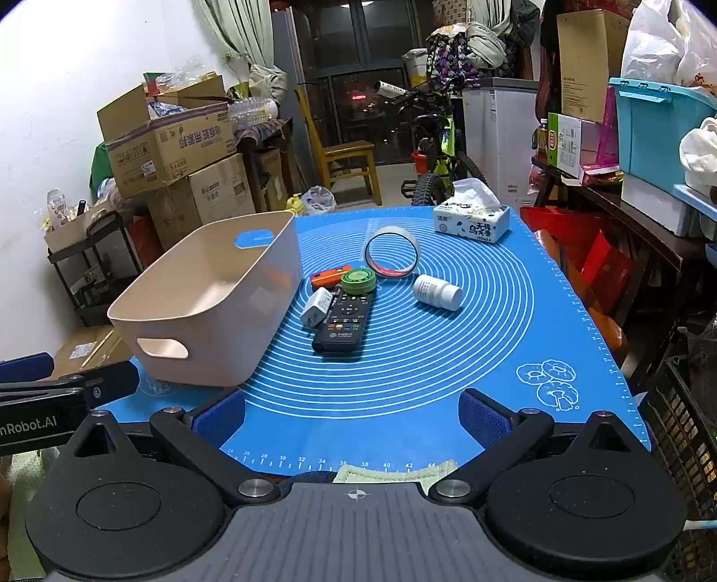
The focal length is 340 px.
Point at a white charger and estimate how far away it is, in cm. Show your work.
Position in the image: (315, 307)
Opposite edges: (307, 328), (325, 288)
Apparent size = √((325 - 307)² + (328 - 288)²) = 44 px
Real size ≈ 6.1 cm
Depth = focal length · real size / apparent size = 340 · 6.1 / 44 = 47.1 cm
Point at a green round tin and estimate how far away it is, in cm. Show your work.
Position in the image: (359, 282)
Opposite edges: (341, 281), (376, 281)
Apparent size = 376 - 341 = 35 px
Real size ≈ 4.9 cm
Depth = focal length · real size / apparent size = 340 · 4.9 / 35 = 47.6 cm
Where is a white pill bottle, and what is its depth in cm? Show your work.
Position in the image: (437, 291)
Opposite edges: (413, 285), (462, 301)
Apparent size = √((462 - 413)² + (301 - 285)²) = 52 px
Real size ≈ 6.9 cm
Depth = focal length · real size / apparent size = 340 · 6.9 / 52 = 45.1 cm
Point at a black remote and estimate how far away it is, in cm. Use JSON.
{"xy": [344, 320], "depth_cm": 41.6}
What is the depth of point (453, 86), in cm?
126.8
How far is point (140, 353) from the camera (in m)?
0.350
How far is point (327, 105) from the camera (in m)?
2.816
